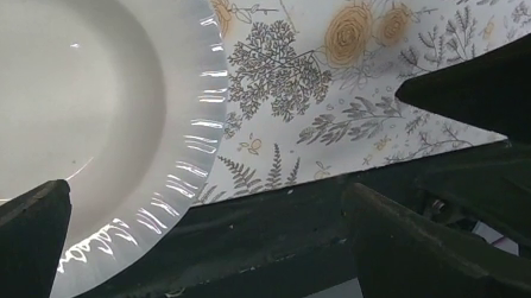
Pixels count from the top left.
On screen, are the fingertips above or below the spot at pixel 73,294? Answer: above
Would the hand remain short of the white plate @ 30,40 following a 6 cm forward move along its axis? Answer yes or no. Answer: yes
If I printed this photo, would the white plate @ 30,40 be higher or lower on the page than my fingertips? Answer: higher
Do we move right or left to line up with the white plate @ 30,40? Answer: left
